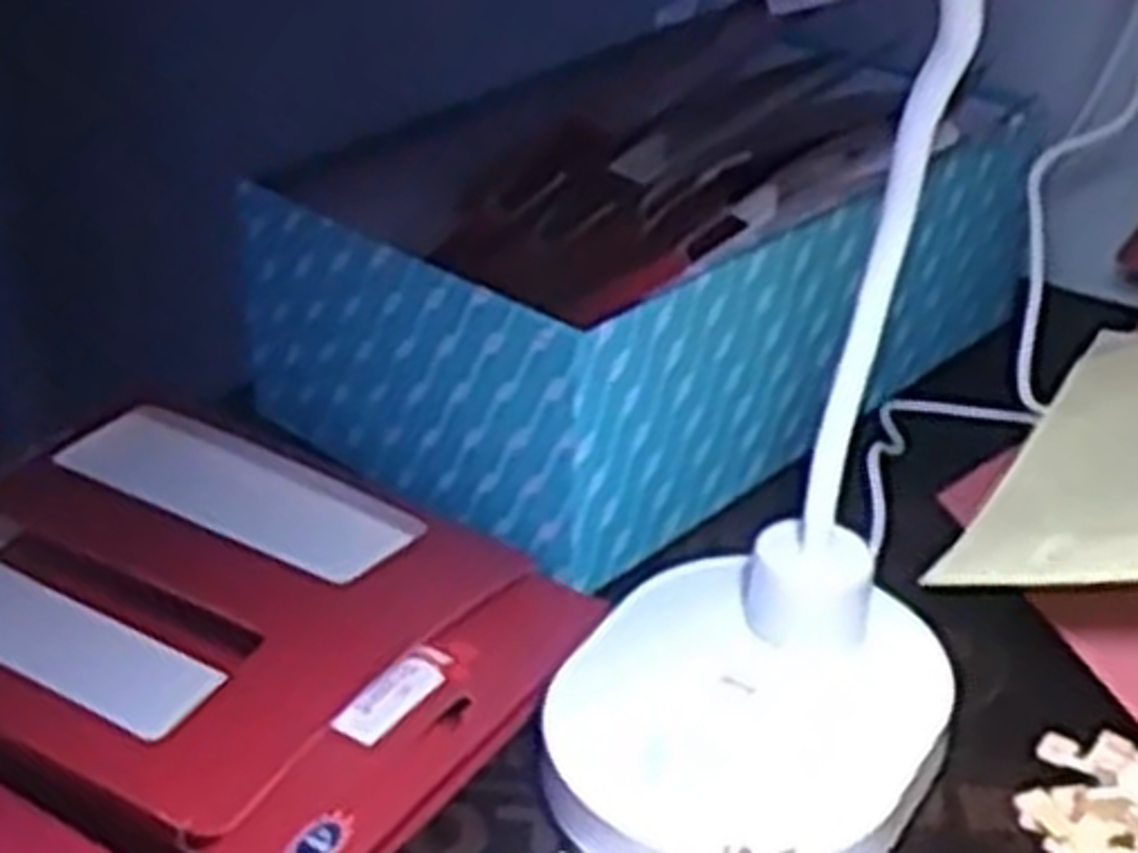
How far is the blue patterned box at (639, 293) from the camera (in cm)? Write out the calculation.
Opposite edges: (254, 410), (1029, 116)
Actual span ~ 36.4 cm
Apparent span = sqrt((1029 - 254)**2 + (410 - 116)**2) = 829 px
Focal length ~ 1690 px
Depth = focal length * actual span / apparent span = 1690 * 36.4 / 829 = 74.2 cm
